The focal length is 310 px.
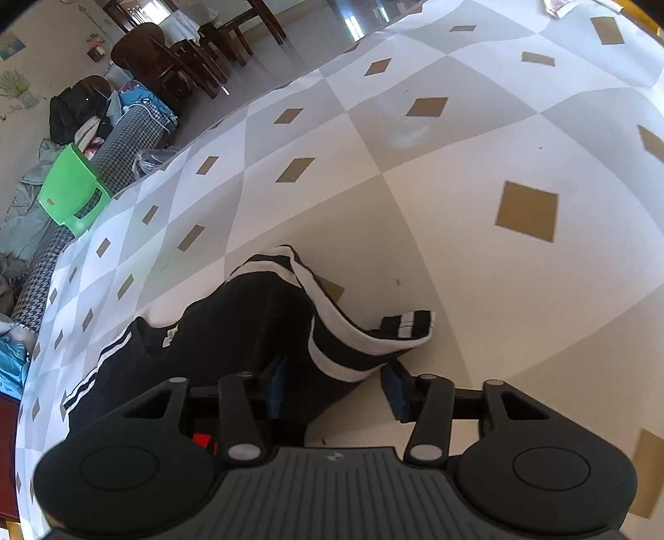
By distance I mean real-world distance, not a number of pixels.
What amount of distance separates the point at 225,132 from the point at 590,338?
2.075 feet

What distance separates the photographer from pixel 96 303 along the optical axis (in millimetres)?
484

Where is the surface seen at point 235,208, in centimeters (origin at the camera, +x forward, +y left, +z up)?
(36.1, 12.2, 9.9)

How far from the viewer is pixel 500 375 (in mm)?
141

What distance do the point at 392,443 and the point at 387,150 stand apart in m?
0.247

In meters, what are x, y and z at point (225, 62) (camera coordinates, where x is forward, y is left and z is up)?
(1.967, 0.908, 1.897)

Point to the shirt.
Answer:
[233, 324]

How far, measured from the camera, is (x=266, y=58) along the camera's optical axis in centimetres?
181.6

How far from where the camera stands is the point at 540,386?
127mm

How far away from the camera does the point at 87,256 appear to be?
0.584 meters

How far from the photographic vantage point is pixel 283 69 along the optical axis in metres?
1.517

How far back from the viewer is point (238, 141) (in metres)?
0.476

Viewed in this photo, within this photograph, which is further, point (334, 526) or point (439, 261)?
point (439, 261)

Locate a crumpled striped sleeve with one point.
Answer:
(353, 344)

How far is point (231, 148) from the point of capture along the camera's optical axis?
0.476 m

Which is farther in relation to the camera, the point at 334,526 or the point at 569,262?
the point at 569,262

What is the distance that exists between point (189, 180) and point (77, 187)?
19.89 inches

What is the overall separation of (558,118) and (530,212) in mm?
123

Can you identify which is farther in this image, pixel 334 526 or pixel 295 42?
pixel 295 42
